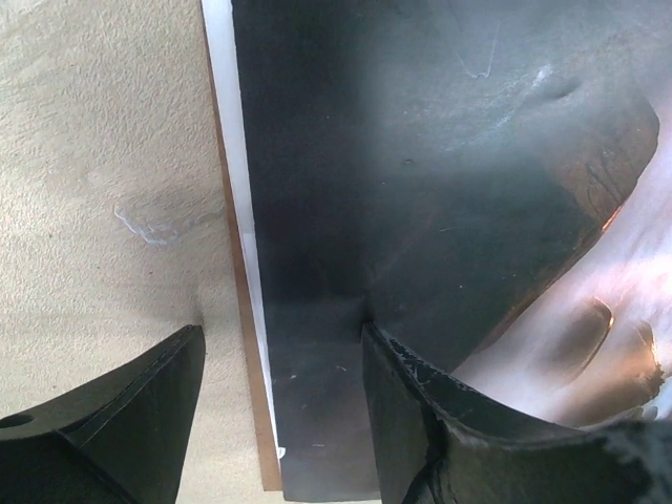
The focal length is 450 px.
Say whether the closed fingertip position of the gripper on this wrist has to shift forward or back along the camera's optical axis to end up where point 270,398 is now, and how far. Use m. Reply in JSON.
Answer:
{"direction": "forward", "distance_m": 0.023}

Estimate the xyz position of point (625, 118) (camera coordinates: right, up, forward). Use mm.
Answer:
(71, 33, 114)

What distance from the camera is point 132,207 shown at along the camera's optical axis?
11.9cm

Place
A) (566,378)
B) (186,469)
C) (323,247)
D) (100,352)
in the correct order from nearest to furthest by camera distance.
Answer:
1. (323,247)
2. (100,352)
3. (566,378)
4. (186,469)

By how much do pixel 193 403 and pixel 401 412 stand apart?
0.216 ft

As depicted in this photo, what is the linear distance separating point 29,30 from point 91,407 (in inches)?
3.15

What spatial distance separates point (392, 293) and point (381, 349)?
28 millimetres

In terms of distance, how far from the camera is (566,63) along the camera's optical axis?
10.5cm

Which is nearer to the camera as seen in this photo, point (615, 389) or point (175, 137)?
point (175, 137)

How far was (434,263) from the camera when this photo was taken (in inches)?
5.36

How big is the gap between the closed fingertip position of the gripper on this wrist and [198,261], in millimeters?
36

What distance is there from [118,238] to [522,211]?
0.114m

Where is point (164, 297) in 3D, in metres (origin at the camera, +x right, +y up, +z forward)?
(-0.054, -0.014, 0.139)

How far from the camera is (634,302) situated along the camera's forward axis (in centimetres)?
15.4

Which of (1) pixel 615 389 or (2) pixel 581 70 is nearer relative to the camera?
(2) pixel 581 70

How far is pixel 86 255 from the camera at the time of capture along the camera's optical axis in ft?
0.418

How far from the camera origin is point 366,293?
0.141 metres

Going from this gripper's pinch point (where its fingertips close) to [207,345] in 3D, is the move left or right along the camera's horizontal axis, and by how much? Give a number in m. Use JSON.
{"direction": "left", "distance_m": 0.027}

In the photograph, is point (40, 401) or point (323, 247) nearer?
point (323, 247)

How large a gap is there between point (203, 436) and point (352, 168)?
0.443 ft

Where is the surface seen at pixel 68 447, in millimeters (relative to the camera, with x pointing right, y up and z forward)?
(-36, -26, 58)

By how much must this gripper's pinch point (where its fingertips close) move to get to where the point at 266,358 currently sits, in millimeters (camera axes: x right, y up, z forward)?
(-7, -11, 8)

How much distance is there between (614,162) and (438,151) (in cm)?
4.7

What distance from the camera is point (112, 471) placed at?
71mm

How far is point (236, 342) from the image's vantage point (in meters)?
0.154

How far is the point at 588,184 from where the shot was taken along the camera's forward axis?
125 mm

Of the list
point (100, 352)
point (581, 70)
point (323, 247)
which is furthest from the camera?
point (100, 352)
